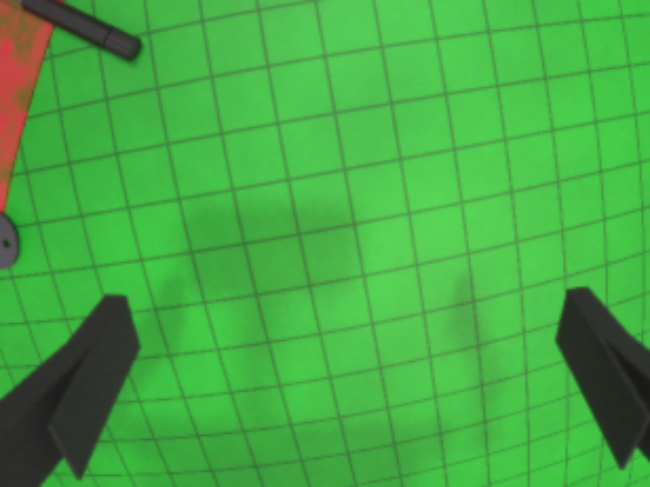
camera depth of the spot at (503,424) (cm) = 23
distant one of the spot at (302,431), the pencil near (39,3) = spot at (302,431)
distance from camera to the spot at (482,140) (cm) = 19
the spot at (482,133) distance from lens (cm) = 19
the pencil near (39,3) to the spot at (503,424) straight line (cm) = 27
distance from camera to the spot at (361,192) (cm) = 20
